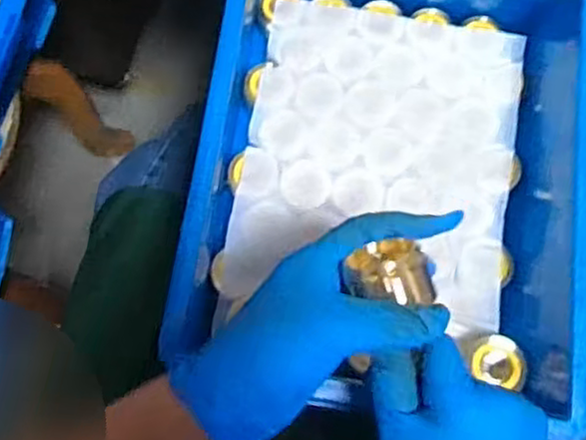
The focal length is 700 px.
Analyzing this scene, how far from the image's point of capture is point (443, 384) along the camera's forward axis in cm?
35.8

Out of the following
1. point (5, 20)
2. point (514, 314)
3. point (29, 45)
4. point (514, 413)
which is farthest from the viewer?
point (29, 45)

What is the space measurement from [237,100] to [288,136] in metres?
0.06

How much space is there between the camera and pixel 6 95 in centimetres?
69.8

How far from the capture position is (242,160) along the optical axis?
539mm

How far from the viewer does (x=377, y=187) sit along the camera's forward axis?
0.55 m

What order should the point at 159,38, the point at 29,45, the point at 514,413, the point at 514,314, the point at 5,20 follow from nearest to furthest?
1. the point at 514,413
2. the point at 514,314
3. the point at 5,20
4. the point at 29,45
5. the point at 159,38

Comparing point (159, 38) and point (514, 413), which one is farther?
point (159, 38)

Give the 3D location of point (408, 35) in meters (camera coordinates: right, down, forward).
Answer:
(0.096, -0.154, 0.576)

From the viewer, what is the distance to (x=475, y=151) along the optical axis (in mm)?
559

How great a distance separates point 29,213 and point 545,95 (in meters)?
0.94

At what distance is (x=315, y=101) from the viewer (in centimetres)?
56.2

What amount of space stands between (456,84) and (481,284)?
0.16m

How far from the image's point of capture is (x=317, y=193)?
0.55 metres

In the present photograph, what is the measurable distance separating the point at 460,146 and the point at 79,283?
360mm

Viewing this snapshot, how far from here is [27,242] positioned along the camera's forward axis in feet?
4.05

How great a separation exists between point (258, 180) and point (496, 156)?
0.19m

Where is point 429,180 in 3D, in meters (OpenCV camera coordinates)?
(0.106, -0.032, 0.555)

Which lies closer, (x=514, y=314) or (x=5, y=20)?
(x=514, y=314)

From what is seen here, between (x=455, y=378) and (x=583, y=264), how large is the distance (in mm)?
143

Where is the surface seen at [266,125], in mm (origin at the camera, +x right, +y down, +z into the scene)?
(-22, -76, 551)

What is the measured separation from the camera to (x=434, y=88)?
574mm

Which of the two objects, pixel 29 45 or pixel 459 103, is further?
pixel 29 45
